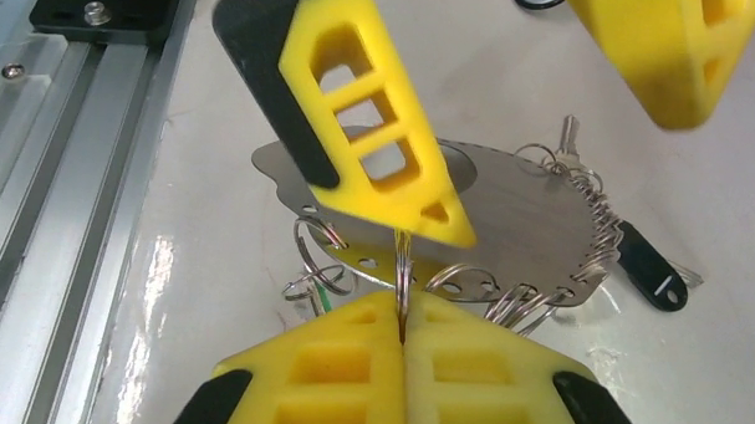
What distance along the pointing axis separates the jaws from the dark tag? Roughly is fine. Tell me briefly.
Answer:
To be level with the dark tag, the gripper must still advance 104 millimetres.
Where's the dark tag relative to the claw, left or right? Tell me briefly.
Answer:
To reach the dark tag, the hand has to go right.
